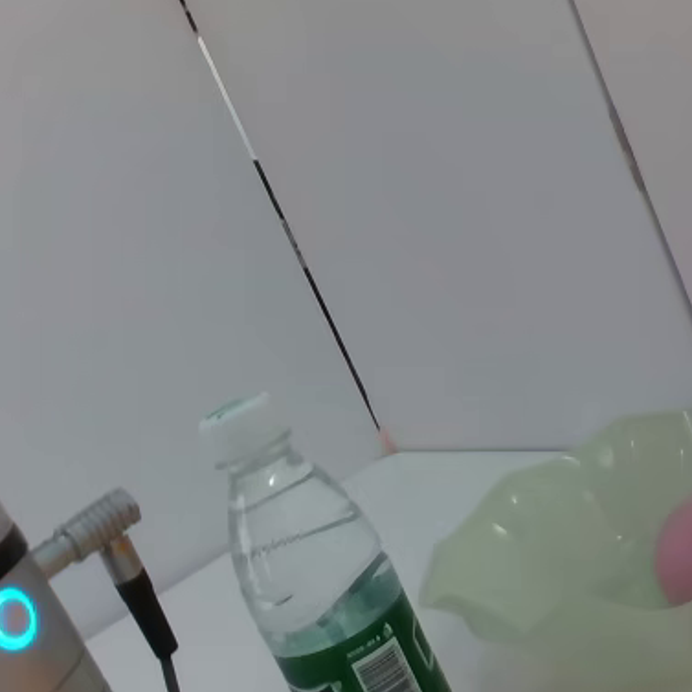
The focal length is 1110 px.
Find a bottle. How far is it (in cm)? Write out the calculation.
Position in the image: (331, 608)
Edge pixels: (263, 638), (395, 574)
Span in the image = sqrt((395 - 263)**2 + (638 - 574)**2) = 147 px
True span ~ 5.8 cm
Depth = focal length * true span / span in the image = 1110 * 5.8 / 147 = 43.8 cm
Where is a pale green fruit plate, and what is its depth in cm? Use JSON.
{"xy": [547, 569], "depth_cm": 55.6}
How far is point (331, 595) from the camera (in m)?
0.43
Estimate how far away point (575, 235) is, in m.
0.68
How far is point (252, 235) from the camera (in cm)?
93.7
